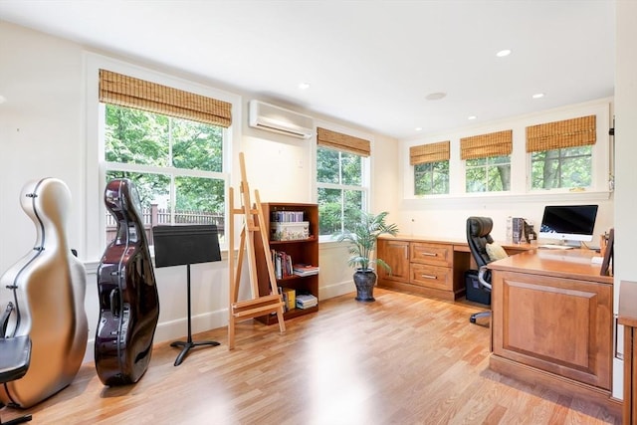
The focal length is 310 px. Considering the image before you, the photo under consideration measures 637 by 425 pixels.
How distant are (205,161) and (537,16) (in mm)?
2914

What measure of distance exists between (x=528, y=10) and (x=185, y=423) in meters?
3.19

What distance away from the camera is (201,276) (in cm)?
298

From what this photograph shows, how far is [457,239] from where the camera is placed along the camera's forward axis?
4.37m

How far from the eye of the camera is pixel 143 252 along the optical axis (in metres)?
2.17

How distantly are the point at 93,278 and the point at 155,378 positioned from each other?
37.9 inches

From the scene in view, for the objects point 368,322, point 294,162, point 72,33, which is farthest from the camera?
point 294,162

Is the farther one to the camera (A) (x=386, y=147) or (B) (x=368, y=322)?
(A) (x=386, y=147)

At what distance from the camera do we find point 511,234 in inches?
157

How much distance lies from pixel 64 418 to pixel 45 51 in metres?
2.45

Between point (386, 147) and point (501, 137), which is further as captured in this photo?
point (386, 147)

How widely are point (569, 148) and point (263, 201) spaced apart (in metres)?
3.78

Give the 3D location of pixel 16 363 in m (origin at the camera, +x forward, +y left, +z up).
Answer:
(1.42, 1.40, -0.70)

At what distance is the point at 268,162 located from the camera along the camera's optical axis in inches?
138

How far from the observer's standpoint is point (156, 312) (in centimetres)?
231

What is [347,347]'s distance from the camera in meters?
2.60

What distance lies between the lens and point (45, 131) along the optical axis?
87.6 inches

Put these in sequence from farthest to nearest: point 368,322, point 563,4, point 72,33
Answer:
point 368,322, point 72,33, point 563,4

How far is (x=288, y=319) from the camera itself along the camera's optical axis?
3.28 m

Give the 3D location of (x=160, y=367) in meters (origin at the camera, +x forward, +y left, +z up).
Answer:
(2.27, 1.17, -1.16)

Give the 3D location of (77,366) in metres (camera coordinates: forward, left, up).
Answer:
(2.04, 1.62, -1.03)

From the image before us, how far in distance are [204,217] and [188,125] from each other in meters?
0.92

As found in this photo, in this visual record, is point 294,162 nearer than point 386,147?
Yes
